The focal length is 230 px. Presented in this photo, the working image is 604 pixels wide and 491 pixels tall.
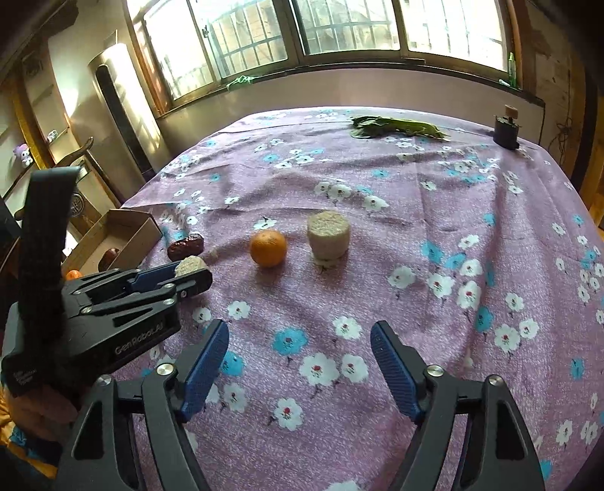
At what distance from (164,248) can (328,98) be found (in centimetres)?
118.6

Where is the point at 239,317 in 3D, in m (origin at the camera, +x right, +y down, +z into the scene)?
(-0.048, 0.046, 0.182)

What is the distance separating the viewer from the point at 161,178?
1.446 ft

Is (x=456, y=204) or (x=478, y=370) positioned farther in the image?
(x=456, y=204)

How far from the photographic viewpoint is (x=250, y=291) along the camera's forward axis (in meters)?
0.20

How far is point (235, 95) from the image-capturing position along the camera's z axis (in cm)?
119.4

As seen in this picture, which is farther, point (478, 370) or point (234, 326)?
point (234, 326)

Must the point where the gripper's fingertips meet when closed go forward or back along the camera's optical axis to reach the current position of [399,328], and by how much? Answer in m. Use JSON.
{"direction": "forward", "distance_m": 0.019}

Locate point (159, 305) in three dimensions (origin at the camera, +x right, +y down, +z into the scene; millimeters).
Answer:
(-80, 26, 115)

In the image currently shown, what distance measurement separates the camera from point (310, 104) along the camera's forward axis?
109.0 cm

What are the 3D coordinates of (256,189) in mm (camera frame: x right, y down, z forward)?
(-55, -94, 291)

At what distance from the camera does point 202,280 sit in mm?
179

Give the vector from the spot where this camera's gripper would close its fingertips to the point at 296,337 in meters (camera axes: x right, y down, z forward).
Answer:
(-0.002, 0.019, 0.032)

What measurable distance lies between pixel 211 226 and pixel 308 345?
0.20 meters

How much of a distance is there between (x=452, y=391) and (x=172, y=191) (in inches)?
19.23

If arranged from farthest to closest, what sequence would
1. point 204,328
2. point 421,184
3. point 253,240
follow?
point 421,184, point 253,240, point 204,328

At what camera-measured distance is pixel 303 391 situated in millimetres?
135

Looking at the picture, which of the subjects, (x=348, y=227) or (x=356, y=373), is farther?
(x=348, y=227)

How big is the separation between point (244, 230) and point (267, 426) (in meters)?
0.19

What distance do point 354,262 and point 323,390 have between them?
10.7cm

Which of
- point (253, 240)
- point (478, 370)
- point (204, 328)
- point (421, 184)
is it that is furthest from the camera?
point (421, 184)

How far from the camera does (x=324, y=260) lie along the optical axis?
201mm

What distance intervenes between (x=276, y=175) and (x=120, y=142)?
195.1 centimetres

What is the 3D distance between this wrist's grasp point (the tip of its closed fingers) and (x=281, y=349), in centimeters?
4.1

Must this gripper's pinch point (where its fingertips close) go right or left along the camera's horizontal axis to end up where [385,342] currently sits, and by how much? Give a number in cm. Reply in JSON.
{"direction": "right", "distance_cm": 3.6}

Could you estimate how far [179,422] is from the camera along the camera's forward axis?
0.161 feet

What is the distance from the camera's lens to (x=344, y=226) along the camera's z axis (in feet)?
0.59
